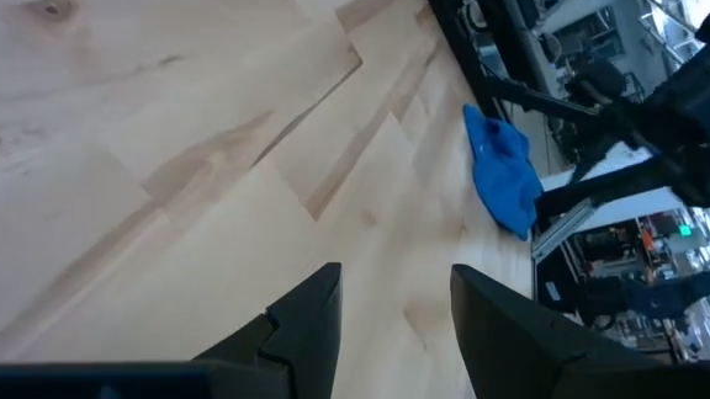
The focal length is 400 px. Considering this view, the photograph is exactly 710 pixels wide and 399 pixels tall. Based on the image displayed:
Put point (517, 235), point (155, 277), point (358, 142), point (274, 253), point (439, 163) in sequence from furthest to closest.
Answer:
point (517, 235), point (439, 163), point (358, 142), point (274, 253), point (155, 277)

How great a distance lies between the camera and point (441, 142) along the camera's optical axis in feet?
1.315

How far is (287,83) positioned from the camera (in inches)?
8.90

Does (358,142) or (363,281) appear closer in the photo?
(363,281)

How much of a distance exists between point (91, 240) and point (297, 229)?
91 millimetres

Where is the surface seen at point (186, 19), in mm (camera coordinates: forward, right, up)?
(181, -75, 81)

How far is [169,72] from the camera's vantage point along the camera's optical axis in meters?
0.165

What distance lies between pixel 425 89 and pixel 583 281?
528mm

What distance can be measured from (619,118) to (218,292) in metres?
0.402

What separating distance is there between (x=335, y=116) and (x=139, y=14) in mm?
122

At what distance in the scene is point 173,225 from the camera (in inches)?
5.72

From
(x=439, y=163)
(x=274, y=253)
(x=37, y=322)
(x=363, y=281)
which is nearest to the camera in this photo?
(x=37, y=322)

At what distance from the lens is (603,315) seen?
2.297 feet

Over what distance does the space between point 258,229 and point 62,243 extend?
0.074m

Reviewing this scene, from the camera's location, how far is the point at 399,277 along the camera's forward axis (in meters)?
0.260

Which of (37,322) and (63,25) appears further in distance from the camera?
(63,25)

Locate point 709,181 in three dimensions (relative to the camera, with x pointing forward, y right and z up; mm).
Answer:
(369, 335, 17)

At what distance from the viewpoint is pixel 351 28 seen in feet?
1.027

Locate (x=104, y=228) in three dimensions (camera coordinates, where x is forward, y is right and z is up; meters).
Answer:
(0.126, -0.079, -0.009)

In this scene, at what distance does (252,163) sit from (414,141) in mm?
192

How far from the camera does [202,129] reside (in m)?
0.169

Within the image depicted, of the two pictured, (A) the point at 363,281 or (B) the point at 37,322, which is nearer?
(B) the point at 37,322

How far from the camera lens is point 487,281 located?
91mm
